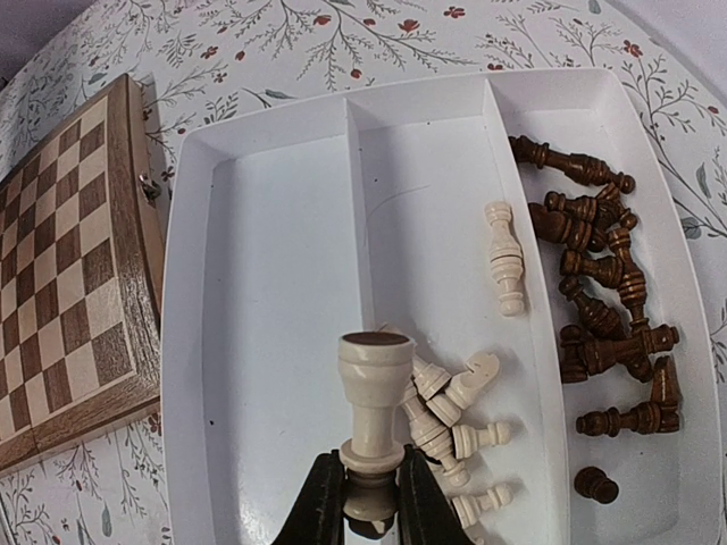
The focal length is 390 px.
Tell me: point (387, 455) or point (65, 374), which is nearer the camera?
Point (387, 455).
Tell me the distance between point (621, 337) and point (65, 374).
32.2 cm.
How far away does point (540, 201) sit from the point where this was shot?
19.4 cm.
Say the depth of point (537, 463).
15.7 cm.
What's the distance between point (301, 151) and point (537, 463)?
22.0 cm.
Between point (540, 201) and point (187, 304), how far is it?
20.1 cm.
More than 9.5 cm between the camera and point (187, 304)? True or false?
True.
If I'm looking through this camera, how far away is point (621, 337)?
15.8 cm.
